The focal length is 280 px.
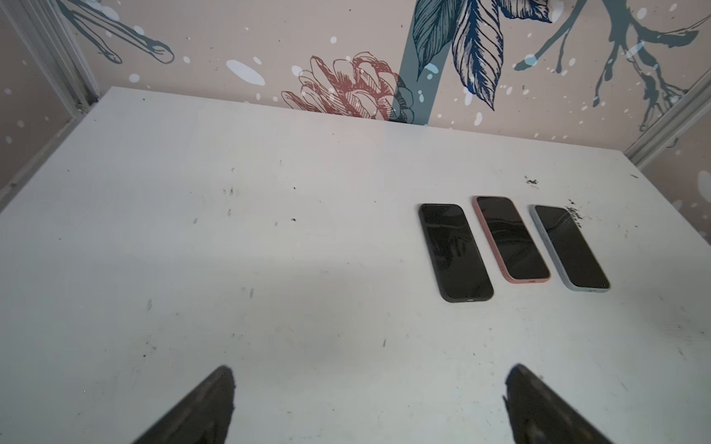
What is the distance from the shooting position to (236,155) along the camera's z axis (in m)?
0.450

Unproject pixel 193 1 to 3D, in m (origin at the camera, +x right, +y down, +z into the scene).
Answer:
(-0.244, -0.312, 0.434)

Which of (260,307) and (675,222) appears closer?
(260,307)

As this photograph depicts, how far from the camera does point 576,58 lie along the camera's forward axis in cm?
52.4

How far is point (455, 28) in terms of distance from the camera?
0.479m

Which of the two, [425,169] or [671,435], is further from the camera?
[425,169]

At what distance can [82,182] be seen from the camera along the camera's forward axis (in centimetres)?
37.8

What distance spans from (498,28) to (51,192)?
70.0 centimetres

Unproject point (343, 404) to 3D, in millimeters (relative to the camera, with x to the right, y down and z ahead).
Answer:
(-11, 164, 273)

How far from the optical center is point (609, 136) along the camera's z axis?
0.654m

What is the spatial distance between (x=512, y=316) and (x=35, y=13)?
0.763 meters

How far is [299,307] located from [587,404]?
0.340 meters

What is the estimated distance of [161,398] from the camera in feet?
0.844

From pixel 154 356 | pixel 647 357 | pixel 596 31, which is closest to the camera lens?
pixel 154 356

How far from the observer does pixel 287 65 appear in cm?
50.6

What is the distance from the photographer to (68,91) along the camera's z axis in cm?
48.3

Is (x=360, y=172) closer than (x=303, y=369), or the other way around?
(x=303, y=369)

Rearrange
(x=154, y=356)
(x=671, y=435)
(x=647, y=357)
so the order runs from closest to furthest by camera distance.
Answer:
(x=154, y=356), (x=671, y=435), (x=647, y=357)

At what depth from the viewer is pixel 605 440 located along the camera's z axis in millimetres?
61

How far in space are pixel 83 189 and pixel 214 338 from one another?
10.40 inches

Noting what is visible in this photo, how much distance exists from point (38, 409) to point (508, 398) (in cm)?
35.4

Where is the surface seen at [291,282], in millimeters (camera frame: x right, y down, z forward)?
(-75, 67, 339)

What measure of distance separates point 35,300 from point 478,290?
0.478m
